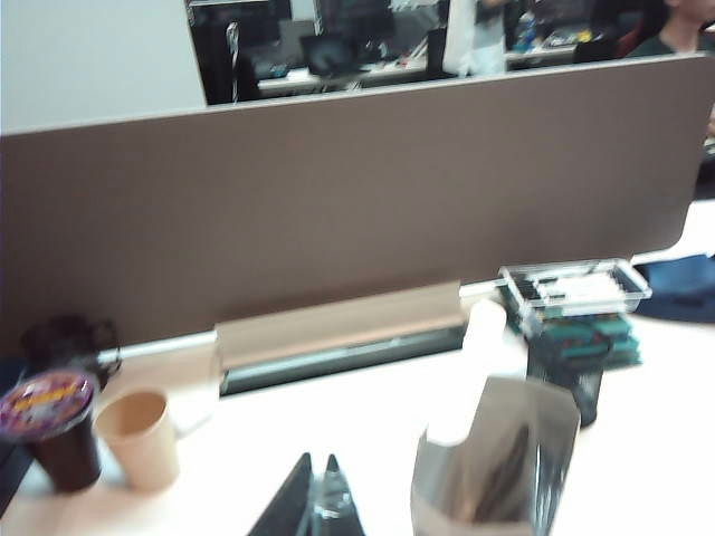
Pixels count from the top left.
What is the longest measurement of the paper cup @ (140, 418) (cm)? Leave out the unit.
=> 10.3
